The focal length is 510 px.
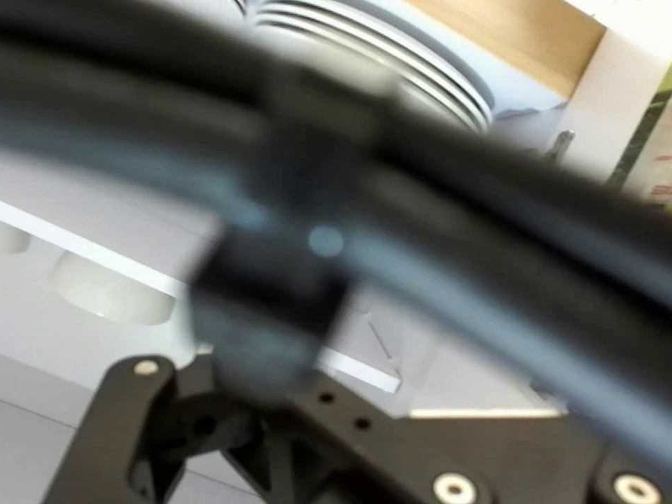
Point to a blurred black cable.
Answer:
[475, 311]

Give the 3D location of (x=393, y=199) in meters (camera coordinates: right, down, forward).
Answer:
(0.007, -0.007, 0.067)

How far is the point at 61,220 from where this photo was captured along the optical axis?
1.533ft

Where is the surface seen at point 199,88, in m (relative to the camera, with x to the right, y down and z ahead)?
(-0.019, -0.022, 0.070)

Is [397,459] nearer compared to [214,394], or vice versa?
[397,459]

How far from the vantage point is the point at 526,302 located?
0.211 feet

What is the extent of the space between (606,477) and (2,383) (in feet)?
2.677

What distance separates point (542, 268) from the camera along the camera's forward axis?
0.216ft

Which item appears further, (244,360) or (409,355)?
(409,355)

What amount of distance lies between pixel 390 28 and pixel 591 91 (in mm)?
156

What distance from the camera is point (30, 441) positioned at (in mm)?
719

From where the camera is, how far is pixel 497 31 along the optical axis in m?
0.392

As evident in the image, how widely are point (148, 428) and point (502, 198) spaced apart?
0.245ft

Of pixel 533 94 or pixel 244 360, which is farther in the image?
pixel 533 94

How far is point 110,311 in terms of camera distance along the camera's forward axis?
0.558 m

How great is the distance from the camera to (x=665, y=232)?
0.213 ft

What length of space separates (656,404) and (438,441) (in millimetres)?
38

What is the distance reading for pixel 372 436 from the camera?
84 mm
